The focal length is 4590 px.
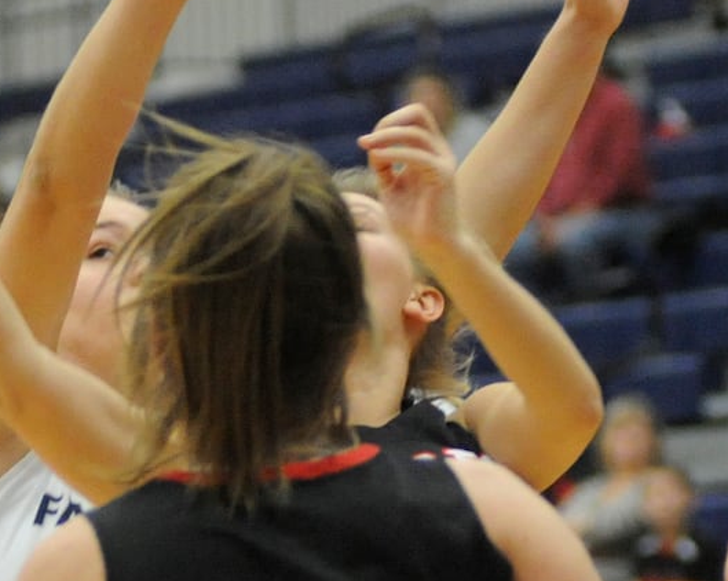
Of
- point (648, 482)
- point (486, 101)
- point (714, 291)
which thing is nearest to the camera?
point (648, 482)

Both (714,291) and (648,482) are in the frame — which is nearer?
(648,482)

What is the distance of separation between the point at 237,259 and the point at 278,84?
22351 millimetres

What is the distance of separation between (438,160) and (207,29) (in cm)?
2750

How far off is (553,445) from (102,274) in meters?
0.71

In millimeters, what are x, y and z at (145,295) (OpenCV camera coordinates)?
(-174, 4, 3646)

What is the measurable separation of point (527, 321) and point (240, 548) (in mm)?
679

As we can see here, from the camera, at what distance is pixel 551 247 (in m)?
19.4

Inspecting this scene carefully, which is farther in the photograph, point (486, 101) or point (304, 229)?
point (486, 101)

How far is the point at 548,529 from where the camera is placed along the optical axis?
3578 millimetres

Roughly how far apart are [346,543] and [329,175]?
1.35ft

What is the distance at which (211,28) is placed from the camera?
3143 cm

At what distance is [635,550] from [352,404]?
1019 centimetres

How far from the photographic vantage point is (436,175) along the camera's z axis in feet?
13.2

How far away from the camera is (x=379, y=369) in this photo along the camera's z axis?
14.5 ft

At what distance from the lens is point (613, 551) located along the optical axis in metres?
14.7

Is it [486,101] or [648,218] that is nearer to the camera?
[648,218]

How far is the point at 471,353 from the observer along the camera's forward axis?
19.4ft

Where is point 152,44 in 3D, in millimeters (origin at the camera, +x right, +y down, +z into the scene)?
(-207, -240, 4478)

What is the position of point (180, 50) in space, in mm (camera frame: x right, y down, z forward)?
(-1268, -1664, 31800)

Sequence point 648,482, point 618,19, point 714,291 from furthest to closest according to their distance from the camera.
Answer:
1. point 714,291
2. point 648,482
3. point 618,19

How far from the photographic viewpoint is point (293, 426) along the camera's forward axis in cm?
364

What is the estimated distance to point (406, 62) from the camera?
82.0 feet
